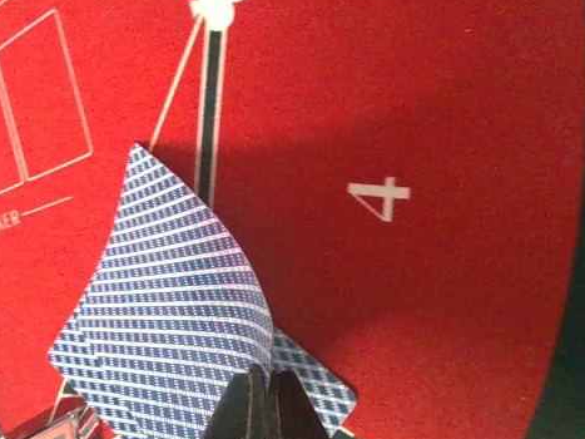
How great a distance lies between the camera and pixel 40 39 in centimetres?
14.8

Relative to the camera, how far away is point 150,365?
134 millimetres

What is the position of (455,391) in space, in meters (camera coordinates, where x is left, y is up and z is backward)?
(-0.034, -0.036, -0.106)

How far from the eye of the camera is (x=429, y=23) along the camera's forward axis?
0.098m

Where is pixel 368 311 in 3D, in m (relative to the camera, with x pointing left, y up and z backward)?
(-0.017, -0.021, -0.112)

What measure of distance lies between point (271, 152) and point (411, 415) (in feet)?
0.223

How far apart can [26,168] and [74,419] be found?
86 millimetres

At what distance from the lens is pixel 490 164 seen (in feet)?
0.317

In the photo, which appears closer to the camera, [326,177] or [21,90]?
[326,177]

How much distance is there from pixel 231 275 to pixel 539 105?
0.074 meters

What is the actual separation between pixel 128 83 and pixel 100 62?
0.013m

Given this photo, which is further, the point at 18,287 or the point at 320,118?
the point at 18,287

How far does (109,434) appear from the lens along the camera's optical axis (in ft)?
0.525

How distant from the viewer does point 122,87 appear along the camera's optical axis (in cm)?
13.5

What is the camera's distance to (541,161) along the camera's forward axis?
0.093 m

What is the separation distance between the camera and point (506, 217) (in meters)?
0.097

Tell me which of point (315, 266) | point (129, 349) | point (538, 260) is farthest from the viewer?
point (129, 349)

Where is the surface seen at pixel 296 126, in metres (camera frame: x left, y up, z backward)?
(-0.001, 0.021, -0.113)

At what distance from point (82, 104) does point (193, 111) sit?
0.042 metres

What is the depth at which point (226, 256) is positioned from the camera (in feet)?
0.398

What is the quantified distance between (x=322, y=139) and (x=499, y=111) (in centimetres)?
3.6

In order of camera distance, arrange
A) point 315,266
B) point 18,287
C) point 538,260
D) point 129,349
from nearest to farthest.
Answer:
1. point 538,260
2. point 315,266
3. point 129,349
4. point 18,287
